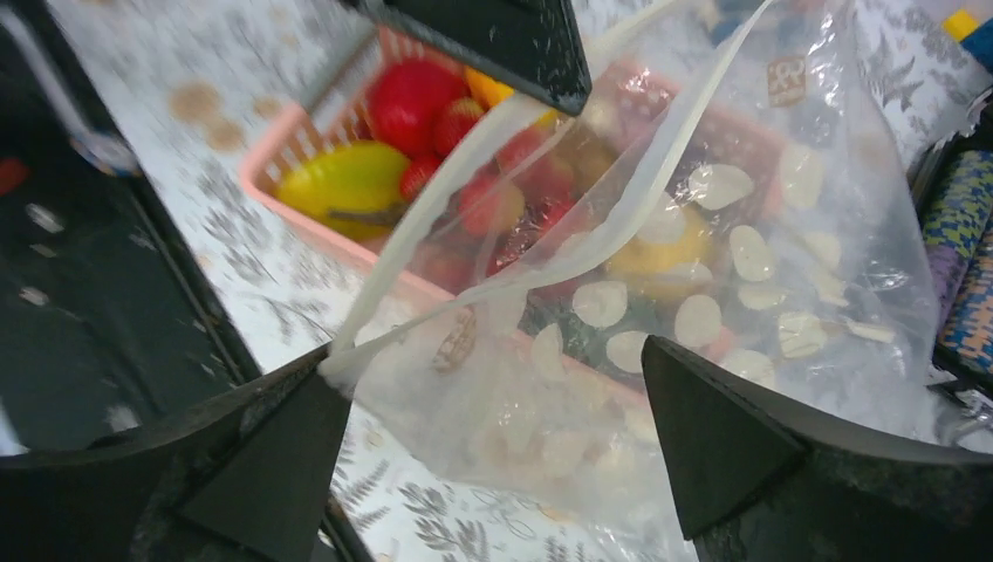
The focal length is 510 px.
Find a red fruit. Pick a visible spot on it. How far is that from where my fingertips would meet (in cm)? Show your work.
Where the fingertips would meet: at (498, 349), depth ≈ 14.9 cm
Red fruit: at (415, 88), depth ≈ 33.2 cm
Forward = object depth - fingertip depth = 33.2 - 14.9 = 18.3 cm
Right of the fingertips ≈ -5.6 cm
Down from the fingertips ≈ -14.9 cm
Distance = √(forward² + right² + down²) = √(18.3² + (-5.6)² + (-14.9)²) = 24.3 cm
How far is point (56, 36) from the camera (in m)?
0.396
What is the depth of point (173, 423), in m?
0.086
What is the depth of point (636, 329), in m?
0.315
